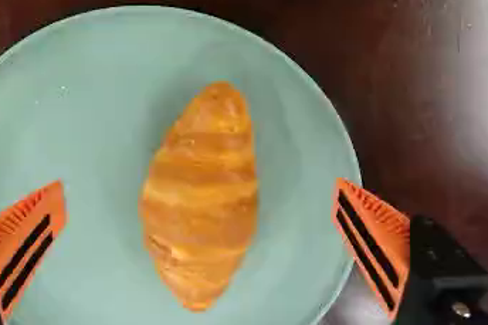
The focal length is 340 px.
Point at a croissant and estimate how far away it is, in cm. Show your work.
Pixel: (200, 190)
Endpoints: (141, 196), (257, 196)
Apparent size = 257 - 141 = 116 px
Real size ≈ 6.4 cm
Depth = focal length × real size / apparent size = 340 × 6.4 / 116 = 18.8 cm
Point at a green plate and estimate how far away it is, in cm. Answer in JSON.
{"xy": [77, 105], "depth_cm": 19.6}
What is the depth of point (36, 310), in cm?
22.8
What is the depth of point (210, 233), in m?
0.17
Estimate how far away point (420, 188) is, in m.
0.21
